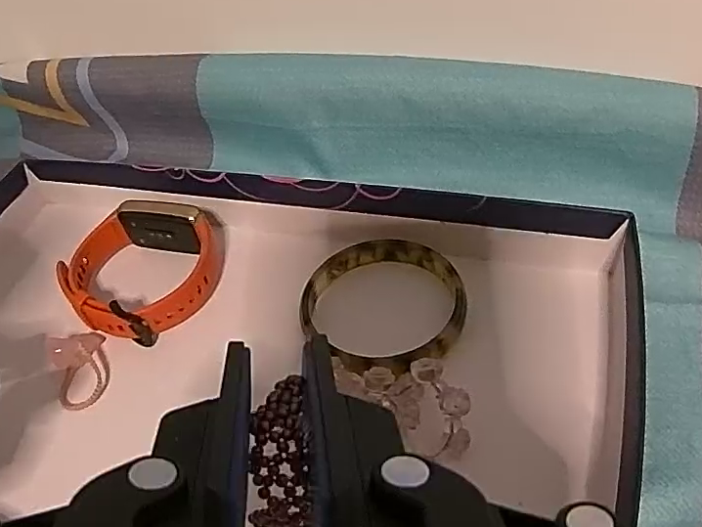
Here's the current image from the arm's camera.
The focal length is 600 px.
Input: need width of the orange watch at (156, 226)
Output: About 6.8 centimeters
